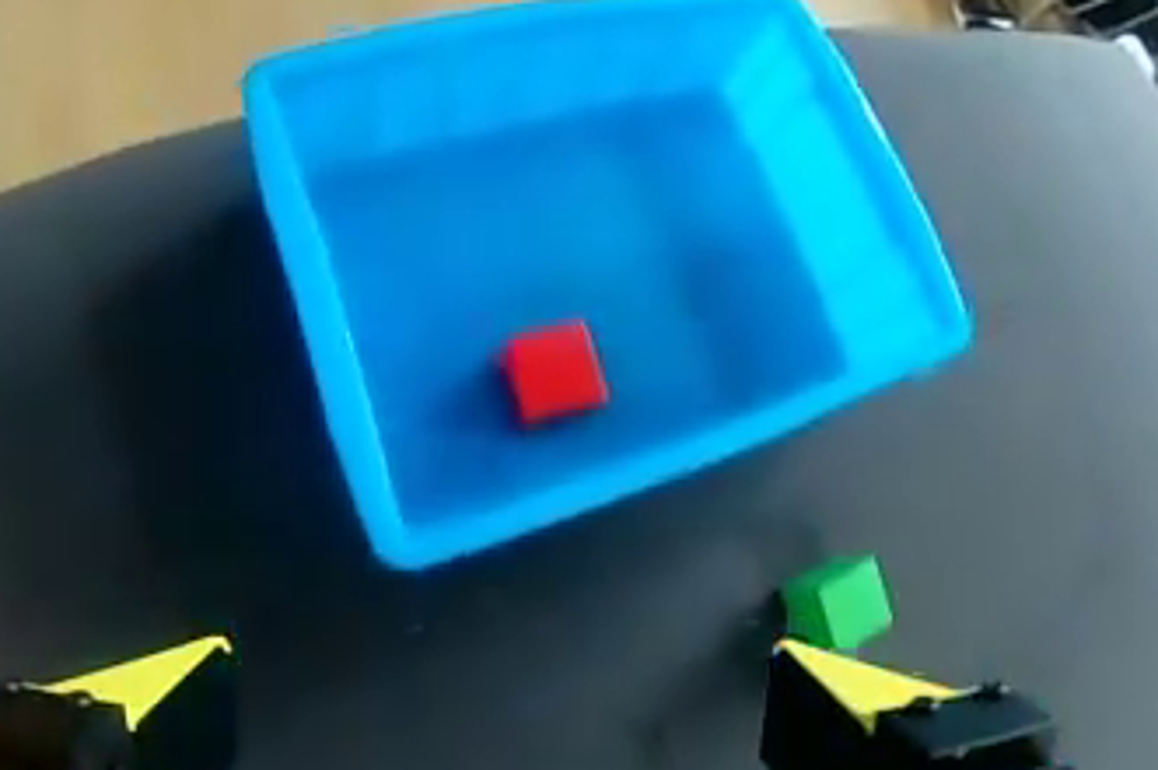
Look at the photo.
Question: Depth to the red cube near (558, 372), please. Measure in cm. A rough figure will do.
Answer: 25

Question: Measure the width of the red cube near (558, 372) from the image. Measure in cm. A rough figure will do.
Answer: 3

